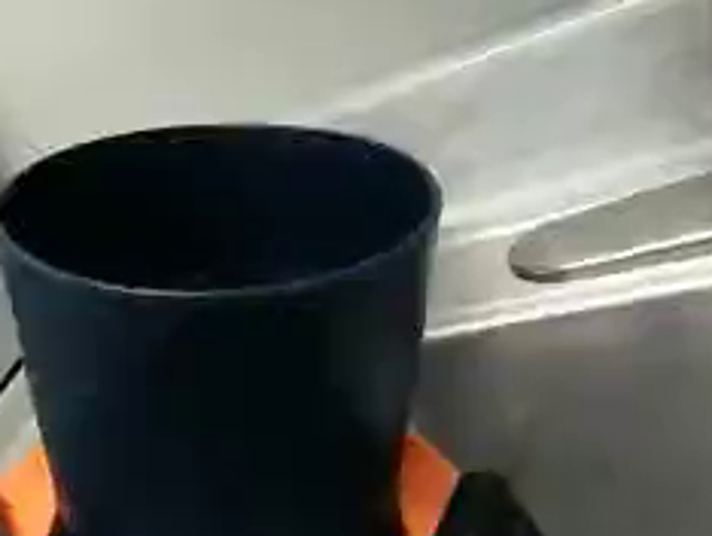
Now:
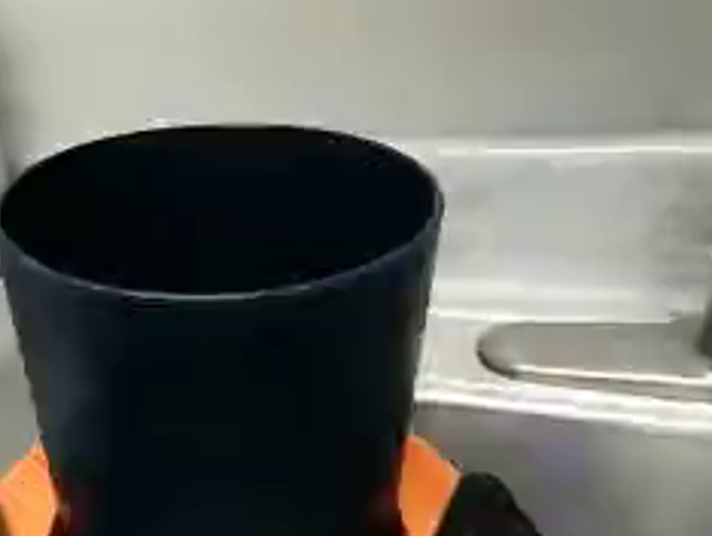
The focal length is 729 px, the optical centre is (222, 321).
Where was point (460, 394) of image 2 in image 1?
[508, 313]
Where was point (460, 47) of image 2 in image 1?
out of view
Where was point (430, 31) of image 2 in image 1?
out of view
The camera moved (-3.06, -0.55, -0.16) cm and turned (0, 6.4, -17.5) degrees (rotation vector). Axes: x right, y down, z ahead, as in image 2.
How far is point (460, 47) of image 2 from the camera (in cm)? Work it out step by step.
Same point in image 1: out of view, so can't triangulate
Depth ≈ 44.4 cm
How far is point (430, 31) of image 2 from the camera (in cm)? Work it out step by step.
Same point in image 1: out of view, so can't triangulate
Depth ≈ 44.7 cm
